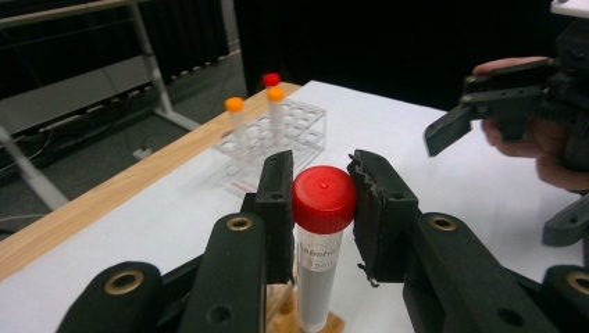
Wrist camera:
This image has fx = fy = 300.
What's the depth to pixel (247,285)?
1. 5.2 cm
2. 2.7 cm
1
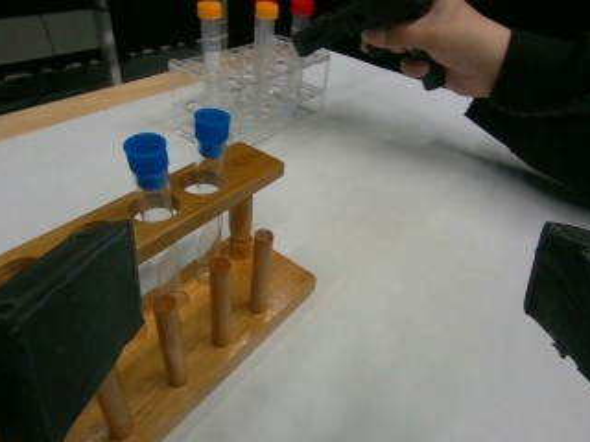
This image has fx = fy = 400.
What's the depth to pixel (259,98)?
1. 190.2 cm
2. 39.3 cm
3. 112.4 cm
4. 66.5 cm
2
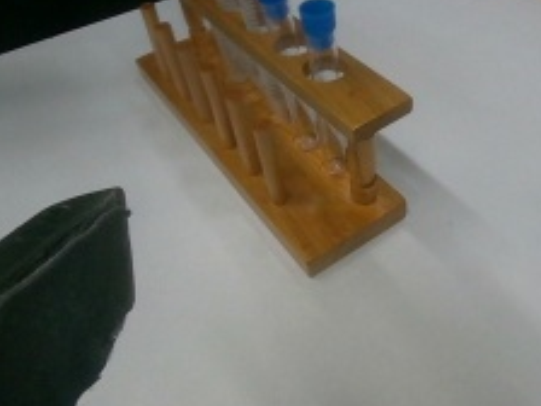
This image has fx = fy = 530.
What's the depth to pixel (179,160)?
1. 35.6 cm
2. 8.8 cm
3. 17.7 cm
1
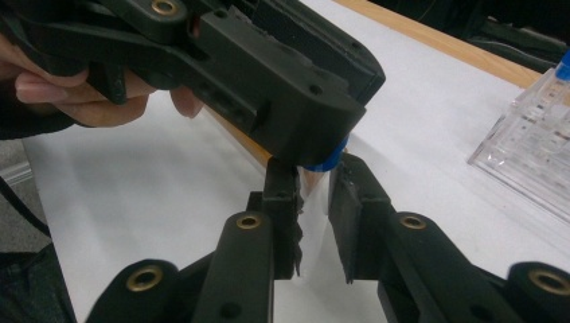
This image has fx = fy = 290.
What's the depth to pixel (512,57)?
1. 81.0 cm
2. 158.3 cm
2
